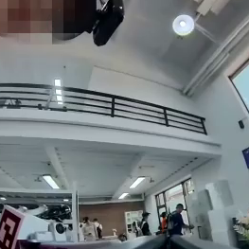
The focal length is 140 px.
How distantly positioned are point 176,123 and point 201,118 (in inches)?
37.00

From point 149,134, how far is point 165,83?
2.477m

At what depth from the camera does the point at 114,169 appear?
409.5 cm

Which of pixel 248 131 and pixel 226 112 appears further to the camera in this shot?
pixel 226 112

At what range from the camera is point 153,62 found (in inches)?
187.83

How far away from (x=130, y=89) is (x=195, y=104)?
220.1cm

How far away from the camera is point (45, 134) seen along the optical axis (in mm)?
2312

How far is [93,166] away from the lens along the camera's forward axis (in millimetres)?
3875

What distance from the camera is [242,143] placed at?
8.143 feet

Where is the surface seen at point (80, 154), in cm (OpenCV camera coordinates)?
(-101.6, 65.6, 333.3)

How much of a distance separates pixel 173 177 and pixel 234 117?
311.2cm

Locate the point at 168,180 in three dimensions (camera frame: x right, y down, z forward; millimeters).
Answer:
(1661, 2180, 5135)

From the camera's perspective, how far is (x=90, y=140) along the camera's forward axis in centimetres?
239.6

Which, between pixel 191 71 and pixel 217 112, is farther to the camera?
pixel 191 71

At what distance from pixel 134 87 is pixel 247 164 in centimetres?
348.3

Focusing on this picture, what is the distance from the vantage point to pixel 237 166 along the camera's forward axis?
2.449 metres

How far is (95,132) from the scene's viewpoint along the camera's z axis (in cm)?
250.4

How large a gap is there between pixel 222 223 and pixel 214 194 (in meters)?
0.738

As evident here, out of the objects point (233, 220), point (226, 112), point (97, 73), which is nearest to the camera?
point (233, 220)

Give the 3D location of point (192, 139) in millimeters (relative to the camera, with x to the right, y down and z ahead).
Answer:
(1522, 294, 2979)

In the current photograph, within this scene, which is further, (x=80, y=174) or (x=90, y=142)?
(x=80, y=174)

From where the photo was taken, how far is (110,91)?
3.746 m

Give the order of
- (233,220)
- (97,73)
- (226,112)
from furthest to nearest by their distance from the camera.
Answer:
(97,73) → (226,112) → (233,220)
